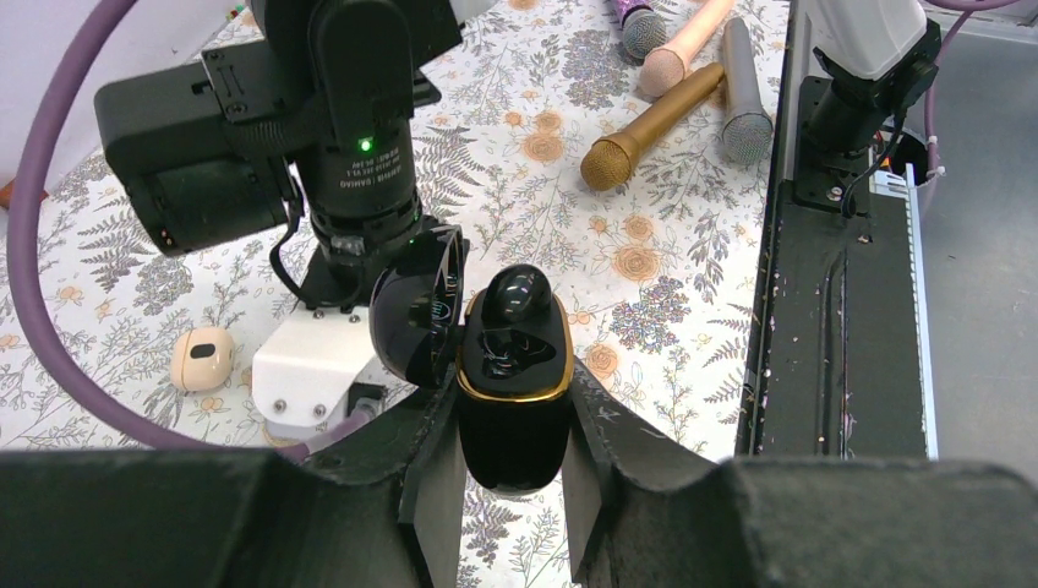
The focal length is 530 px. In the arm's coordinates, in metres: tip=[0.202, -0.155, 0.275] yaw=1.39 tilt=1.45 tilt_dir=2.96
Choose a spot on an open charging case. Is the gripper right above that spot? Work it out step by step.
Open charging case: pixel (514, 361)
Where the gripper would land: (513, 365)
Error right in the image ≈ 0.002 m
Error up in the image ≈ -0.020 m
Image right, in the arm's axes = (cos(yaw), sin(yaw)) = (cos(1.39), sin(1.39)) = (0.180, 0.984)
Image up, in the arm's axes = (-sin(yaw), cos(yaw)) = (-0.984, 0.180)
Move = error right * image right + error up * image up = 0.002 * (0.180, 0.984) + (-0.020) * (-0.984, 0.180) = (0.020, -0.002) m
Goal = tip + move = (0.202, -0.155) + (0.020, -0.002) = (0.222, -0.157) m
Distance to move = sqrt(0.020^2 + (-0.002)^2) = 0.02010 m
Lined up (within 0.02 m)? 0.02010 >= 0.02, so no
